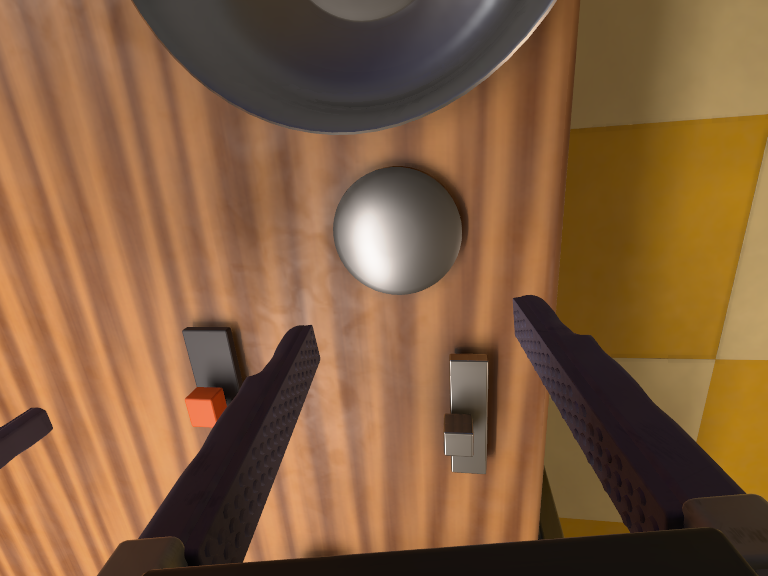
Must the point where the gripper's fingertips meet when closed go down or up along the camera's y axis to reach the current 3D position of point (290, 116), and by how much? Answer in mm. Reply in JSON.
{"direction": "up", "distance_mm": 126}

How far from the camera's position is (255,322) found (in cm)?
41.1

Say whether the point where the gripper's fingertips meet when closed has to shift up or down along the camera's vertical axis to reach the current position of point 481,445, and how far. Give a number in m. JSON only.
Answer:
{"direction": "down", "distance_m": 0.136}

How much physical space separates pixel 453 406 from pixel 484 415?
0.030 metres

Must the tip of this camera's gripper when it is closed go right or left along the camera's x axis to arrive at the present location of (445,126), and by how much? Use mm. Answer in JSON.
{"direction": "right", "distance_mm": 37}

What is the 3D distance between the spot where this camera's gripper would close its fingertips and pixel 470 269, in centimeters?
20.3

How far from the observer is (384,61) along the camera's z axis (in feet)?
0.960

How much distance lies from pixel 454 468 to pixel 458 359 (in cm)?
12.4

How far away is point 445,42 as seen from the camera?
0.917 ft

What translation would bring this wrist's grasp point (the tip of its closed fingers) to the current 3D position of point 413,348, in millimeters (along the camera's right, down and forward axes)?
(17, 42, 226)

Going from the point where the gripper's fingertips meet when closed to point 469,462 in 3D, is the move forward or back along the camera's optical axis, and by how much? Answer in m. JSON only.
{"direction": "forward", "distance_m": 0.235}

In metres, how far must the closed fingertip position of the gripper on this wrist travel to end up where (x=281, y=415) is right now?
0.066

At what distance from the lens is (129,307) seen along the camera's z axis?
429 mm

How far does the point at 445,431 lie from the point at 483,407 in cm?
4.7

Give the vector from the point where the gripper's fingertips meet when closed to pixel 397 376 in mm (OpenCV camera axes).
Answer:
(2, 72, 240)

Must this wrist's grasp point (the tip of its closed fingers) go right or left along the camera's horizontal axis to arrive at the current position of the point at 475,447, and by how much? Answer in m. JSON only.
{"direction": "right", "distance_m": 0.077}

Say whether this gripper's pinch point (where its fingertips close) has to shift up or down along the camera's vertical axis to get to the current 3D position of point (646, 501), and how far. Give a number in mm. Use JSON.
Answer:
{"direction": "down", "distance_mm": 21}

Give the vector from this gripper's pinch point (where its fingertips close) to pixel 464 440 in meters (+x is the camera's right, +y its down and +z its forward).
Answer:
(0.058, 0.116, 0.186)

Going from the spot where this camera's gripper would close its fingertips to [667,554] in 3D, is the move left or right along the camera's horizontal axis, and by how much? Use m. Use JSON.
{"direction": "right", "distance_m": 0.023}

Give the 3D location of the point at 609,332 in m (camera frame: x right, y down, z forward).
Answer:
(0.712, 0.140, 1.281)
